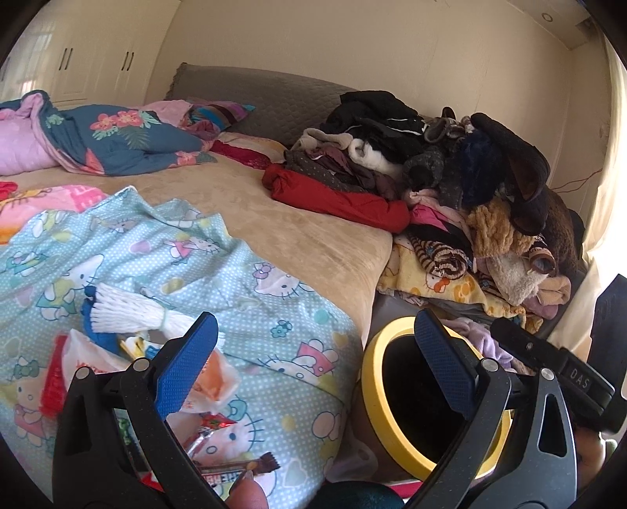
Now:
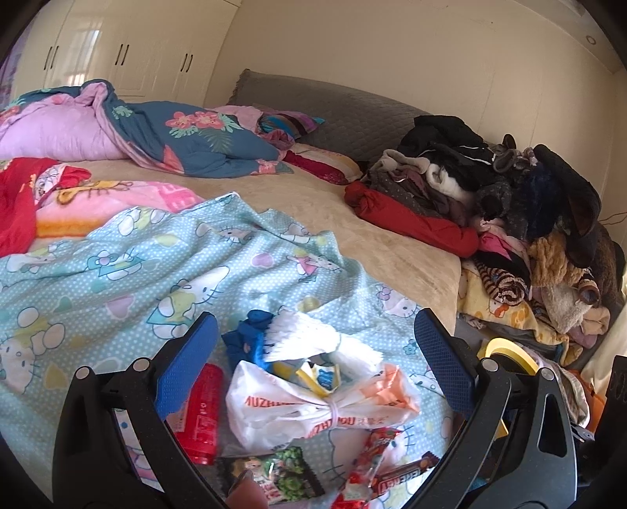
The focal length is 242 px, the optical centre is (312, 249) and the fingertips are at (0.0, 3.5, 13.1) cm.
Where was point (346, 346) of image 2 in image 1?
[171, 323]
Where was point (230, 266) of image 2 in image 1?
[105, 254]
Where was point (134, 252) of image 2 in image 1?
[38, 250]
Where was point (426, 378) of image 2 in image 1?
[293, 365]
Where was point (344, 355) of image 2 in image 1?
[171, 332]
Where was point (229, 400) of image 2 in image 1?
[62, 364]
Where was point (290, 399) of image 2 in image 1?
[111, 369]
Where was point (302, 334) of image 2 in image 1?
[112, 307]
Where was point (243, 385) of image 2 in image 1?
[71, 352]
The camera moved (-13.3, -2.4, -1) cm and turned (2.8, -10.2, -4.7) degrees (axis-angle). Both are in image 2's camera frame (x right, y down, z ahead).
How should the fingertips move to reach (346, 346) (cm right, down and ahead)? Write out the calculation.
Match in image 1: (171, 323)
Lens distortion: too large to triangulate
Estimated depth ≈ 21.7 cm
Right of the camera ≈ 3.2 cm
Down from the camera ≈ 9.3 cm
Offset = (right, down, depth) - fingertips = (3.2, 9.3, 21.7) - (0.0, 3.5, 13.1) = (3.2, 5.8, 8.6) cm
Would the fingertips close on that exact spot? no
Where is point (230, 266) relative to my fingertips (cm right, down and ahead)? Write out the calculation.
Match in image 1: (105, 254)
Lens distortion: too large to triangulate
Estimated depth ≈ 30.0 cm
Right of the camera ≈ -10.7 cm
Down from the camera ≈ 2.3 cm
Offset = (right, down, depth) - fingertips = (-10.7, 2.3, 30.0) - (0.0, 3.5, 13.1) = (-10.7, -1.2, 16.9) cm
Would the fingertips close on that exact spot? no
